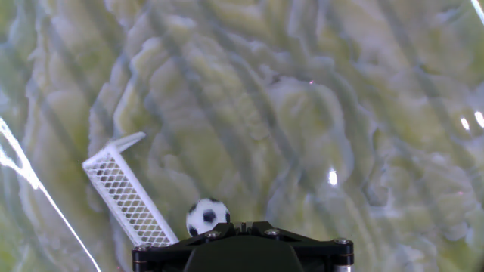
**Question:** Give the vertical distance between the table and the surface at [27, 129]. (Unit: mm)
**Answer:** Its height is 0 mm.

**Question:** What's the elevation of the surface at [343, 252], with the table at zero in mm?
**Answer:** Its height is 159 mm.

